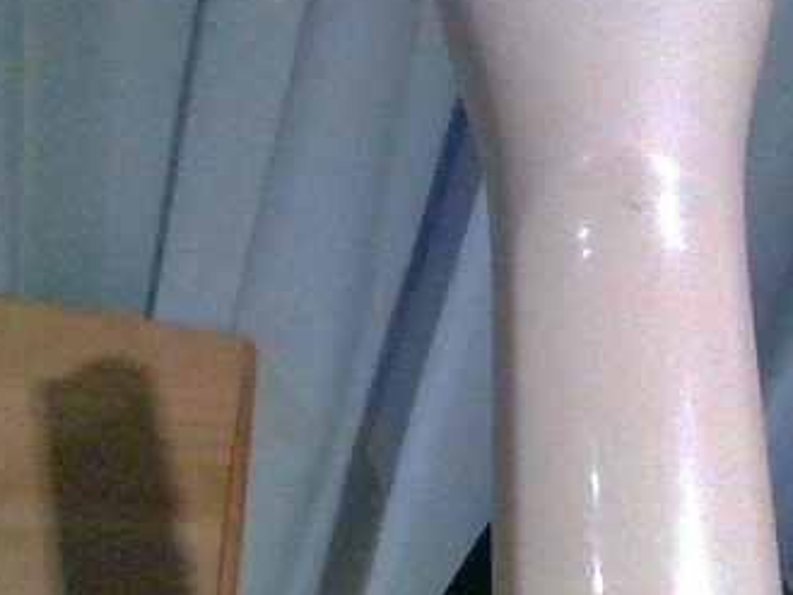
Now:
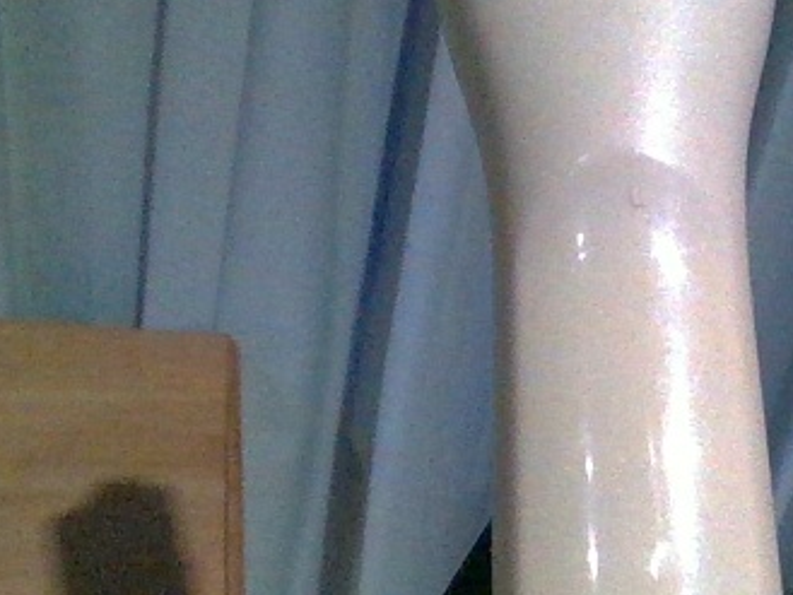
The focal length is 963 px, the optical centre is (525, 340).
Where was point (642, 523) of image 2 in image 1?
moved
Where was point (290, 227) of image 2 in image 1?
[327, 226]
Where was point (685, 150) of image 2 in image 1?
moved
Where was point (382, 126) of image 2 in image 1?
[442, 124]
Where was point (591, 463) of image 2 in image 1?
moved
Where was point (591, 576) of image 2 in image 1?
moved
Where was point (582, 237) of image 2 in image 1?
moved
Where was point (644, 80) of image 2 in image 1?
moved
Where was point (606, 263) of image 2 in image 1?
moved
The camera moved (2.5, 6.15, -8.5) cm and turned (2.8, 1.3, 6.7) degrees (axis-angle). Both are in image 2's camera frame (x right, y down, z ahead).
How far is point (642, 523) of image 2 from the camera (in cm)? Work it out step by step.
Same point in image 1: it moved, so can't triangulate
Depth by eye: about 7.2 cm
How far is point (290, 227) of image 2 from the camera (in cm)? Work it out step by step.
Same point in image 1: (327, 226)
Lens distortion: small
With the camera's turn undone = (327, 226) rotated by (-2.8, -1.3, -6.7) degrees = (296, 298)
Disparity in y = 298 - 227 = 71 px
Pixels from centre = 298 - 340 = -42 px
Depth = (focal length * move down - pixels from centre * move ahead) / disparity = (963 * 6.15 - (-42) * (-8.5)) / 71 = (5922.45 - 357) / 71 = 5565.45 / 71 = 78.4 cm
